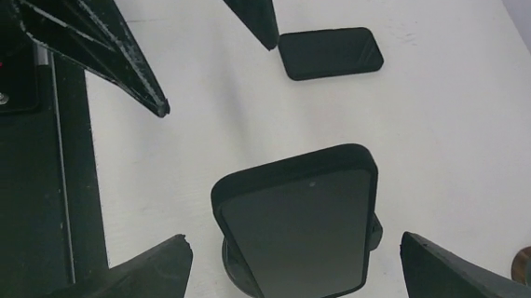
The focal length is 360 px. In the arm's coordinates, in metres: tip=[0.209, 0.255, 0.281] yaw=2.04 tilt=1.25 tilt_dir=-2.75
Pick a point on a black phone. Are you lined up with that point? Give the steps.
Black phone: at (330, 52)
Spot straight below the gripper: (272, 270)
Error right in the image ≈ 0.103 m
Error up in the image ≈ 0.348 m
Image right, in the arm's axes = (cos(yaw), sin(yaw)) = (cos(2.04), sin(2.04)) = (-0.452, 0.892)
Image up, in the arm's axes = (-sin(yaw), cos(yaw)) = (-0.892, -0.452)
Move = error right × image right + error up × image up = 0.103 × (-0.452, 0.892) + 0.348 × (-0.892, -0.452) = (-0.357, -0.065) m
Goal = tip + move = (0.209, 0.255) + (-0.357, -0.065) = (-0.148, 0.190) m
Length of the move = √((-0.357)² + (-0.065)²) = 0.363 m
Lined up (within 0.02 m)? 0.363 ≥ 0.02, so no
